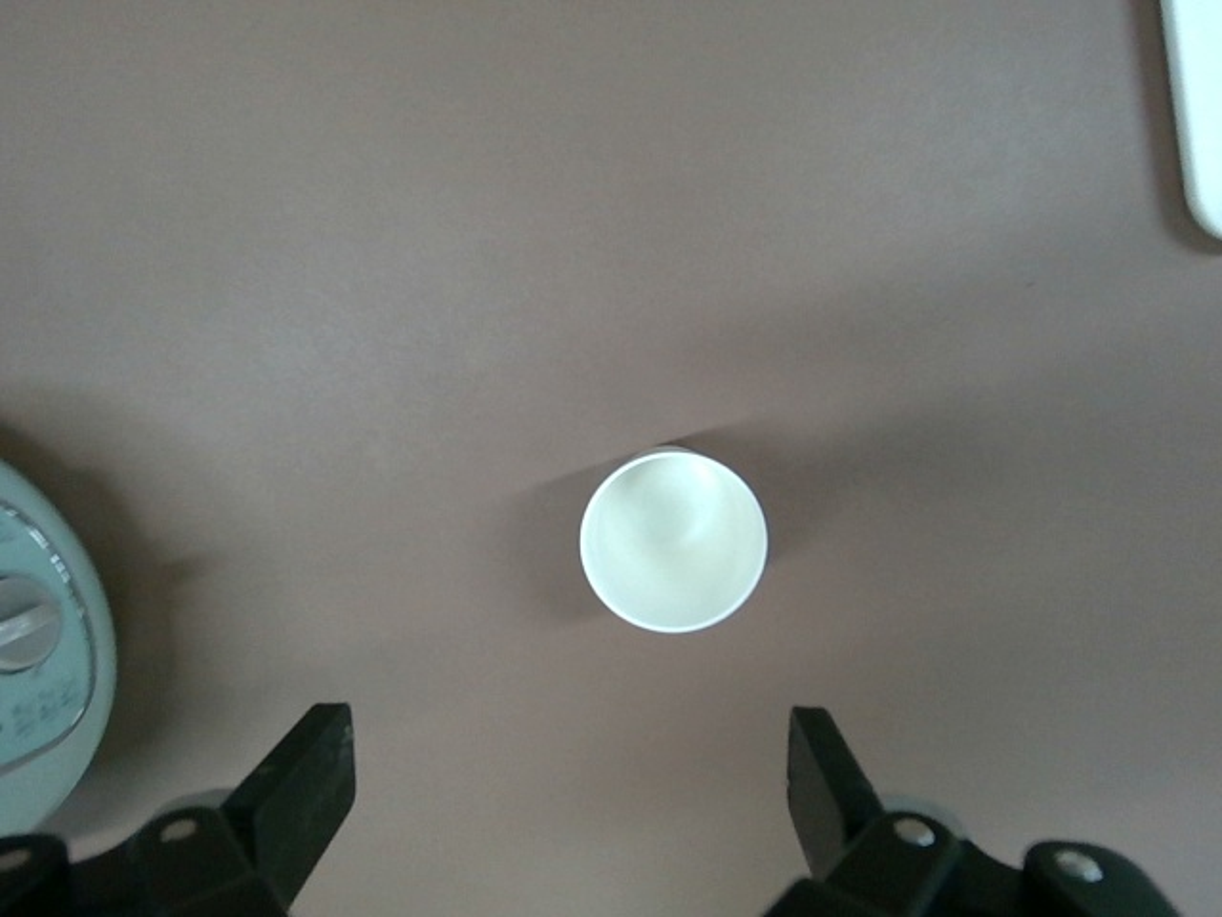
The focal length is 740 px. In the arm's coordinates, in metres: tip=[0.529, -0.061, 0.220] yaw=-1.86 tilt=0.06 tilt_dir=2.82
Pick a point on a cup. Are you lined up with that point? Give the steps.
Cup: at (673, 526)
Where the gripper would land: (594, 556)
Offset right in the picture: about 0.039 m
Offset up in the picture: about -0.001 m
Picture right, in the arm's axes = (cos(yaw), sin(yaw)) = (cos(-1.86), sin(-1.86)) = (-0.285, -0.958)
Picture up, in the arm's axes = (-sin(yaw), cos(yaw)) = (0.958, -0.285)
Move = offset right * picture right + offset up * picture up = 0.039 * (-0.285, -0.958) + (-0.001) * (0.958, -0.285) = (-0.012, -0.037) m
New position = tip + move = (0.529, -0.061) + (-0.012, -0.037) = (0.517, -0.098) m
Distance to move = sqrt((-0.012)^2 + (-0.037)^2) = 0.039 m
Lined up (within 0.02 m)? 0.039 >= 0.02, so no
